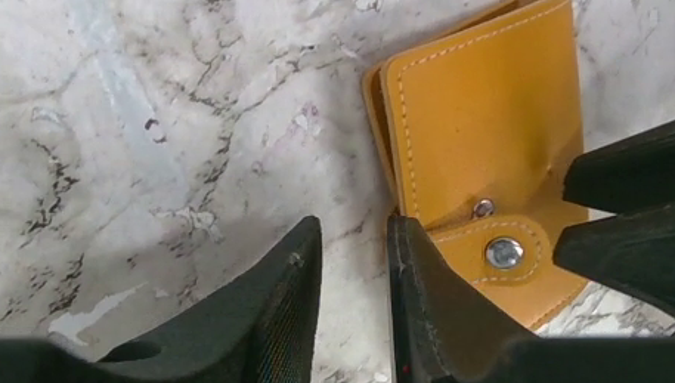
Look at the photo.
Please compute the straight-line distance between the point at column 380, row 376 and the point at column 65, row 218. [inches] roughly 4.2in
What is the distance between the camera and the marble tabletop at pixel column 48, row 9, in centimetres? roughly 12.2cm
